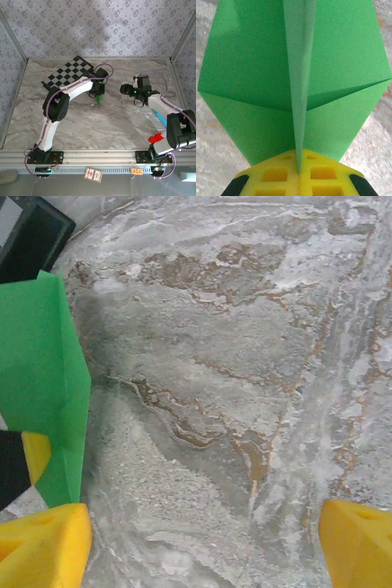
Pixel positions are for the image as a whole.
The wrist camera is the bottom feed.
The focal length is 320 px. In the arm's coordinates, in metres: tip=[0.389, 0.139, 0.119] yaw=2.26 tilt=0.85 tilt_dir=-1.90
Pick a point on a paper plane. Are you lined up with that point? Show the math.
Paper plane: pixel (27, 362)
Going straight down, the gripper lands at: (298, 497)
Error right in the picture ≈ -0.158 m
Error up in the picture ≈ 0.090 m
Picture right, in the arm's axes = (cos(yaw), sin(yaw)) = (cos(2.26), sin(2.26)) = (-0.636, 0.772)
Picture up, in the arm's axes = (-sin(yaw), cos(yaw)) = (-0.772, -0.636)
Move = error right × picture right + error up × picture up = -0.158 × (-0.636, 0.772) + 0.090 × (-0.772, -0.636) = (0.031, -0.179) m
Goal = tip + move = (0.389, 0.139) + (0.031, -0.179) = (0.420, -0.040) m
Length of the move = √(0.031² + (-0.179)²) = 0.182 m
Lined up (within 0.02 m)? 0.182 ≥ 0.02, so no
